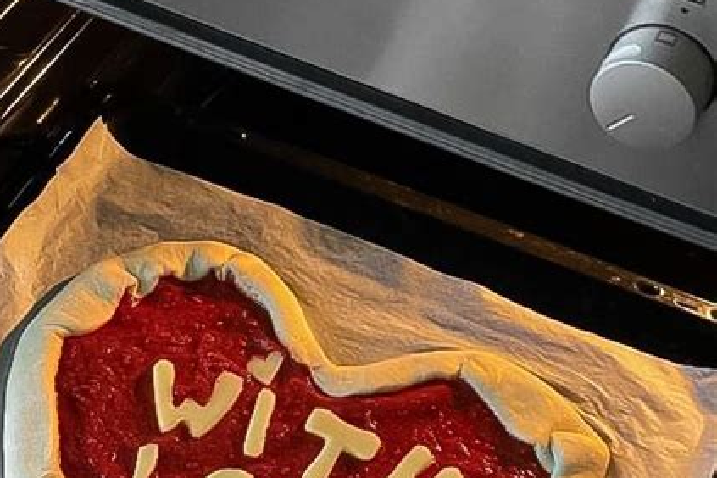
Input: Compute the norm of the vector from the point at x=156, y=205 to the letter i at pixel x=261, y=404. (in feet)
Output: 0.5 feet
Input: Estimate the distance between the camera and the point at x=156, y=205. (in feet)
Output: 4.4 feet
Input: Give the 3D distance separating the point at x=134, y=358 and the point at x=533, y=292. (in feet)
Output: 0.7 feet
